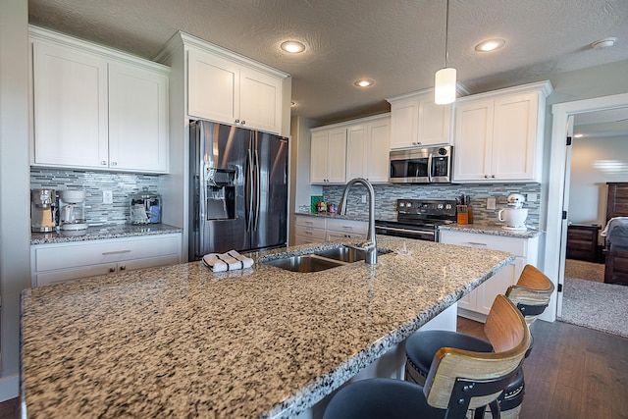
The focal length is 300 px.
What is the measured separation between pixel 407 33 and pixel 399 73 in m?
0.73

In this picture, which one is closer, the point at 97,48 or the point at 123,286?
the point at 123,286

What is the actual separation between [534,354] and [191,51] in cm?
359

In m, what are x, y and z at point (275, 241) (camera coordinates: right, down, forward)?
(-0.38, 0.32, 3.02)

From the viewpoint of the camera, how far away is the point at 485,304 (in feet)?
9.43

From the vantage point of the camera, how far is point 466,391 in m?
0.62

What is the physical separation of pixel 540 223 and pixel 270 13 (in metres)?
3.10

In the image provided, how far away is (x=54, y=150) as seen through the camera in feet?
7.13

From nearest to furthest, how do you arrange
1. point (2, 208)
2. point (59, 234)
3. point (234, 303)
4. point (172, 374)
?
point (172, 374) → point (234, 303) → point (2, 208) → point (59, 234)

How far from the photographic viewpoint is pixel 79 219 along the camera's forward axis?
96.0 inches

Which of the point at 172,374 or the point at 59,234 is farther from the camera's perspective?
the point at 59,234

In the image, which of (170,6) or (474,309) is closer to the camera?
(170,6)

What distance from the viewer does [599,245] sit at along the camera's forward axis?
5570mm

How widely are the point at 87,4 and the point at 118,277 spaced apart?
6.59 feet

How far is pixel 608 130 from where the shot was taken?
521cm

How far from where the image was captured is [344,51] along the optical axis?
2576mm

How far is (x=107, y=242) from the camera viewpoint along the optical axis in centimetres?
219

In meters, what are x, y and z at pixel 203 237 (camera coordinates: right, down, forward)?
(-0.89, 0.23, 2.46)

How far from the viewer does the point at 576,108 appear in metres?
2.83

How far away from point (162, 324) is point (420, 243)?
1640 millimetres

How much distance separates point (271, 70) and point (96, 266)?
7.29 ft

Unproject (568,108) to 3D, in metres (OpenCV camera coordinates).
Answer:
(2.40, -0.95, 2.87)

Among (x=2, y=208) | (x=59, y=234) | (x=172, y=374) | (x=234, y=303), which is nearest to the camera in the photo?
(x=172, y=374)
